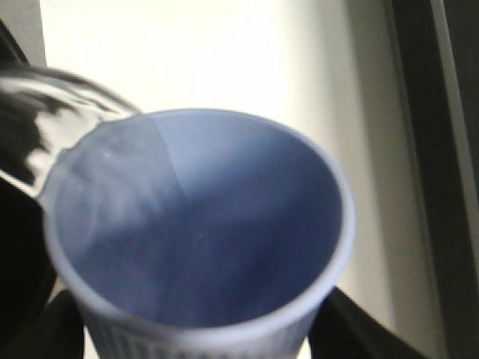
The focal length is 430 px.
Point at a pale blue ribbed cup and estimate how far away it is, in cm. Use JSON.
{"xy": [199, 273], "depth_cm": 17.7}
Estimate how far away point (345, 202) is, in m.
0.11
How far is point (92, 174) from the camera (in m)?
0.14
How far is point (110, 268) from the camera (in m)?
0.15
